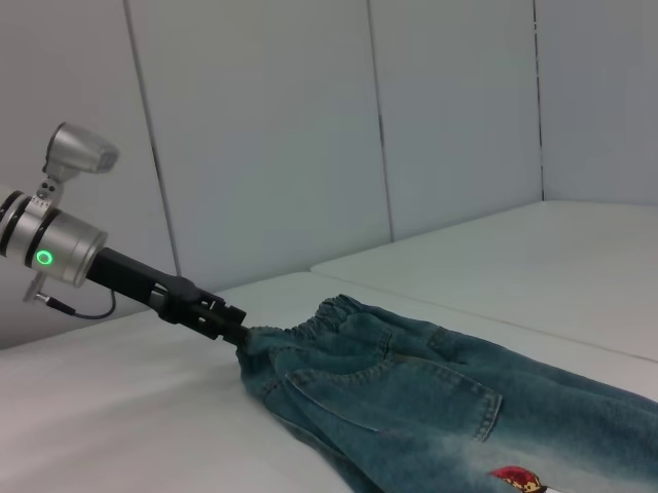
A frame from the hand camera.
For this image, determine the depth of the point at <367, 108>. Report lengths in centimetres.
102.6 centimetres or so.

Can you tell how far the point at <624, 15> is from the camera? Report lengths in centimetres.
Roughly 105.5 centimetres from the viewpoint.

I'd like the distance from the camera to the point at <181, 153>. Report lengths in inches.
Approximately 34.7 inches.

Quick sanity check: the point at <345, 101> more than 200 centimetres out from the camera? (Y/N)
N

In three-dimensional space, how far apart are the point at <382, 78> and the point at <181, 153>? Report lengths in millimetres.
About 363 millimetres apart.

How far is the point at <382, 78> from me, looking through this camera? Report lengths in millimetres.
It's 1032 millimetres away.

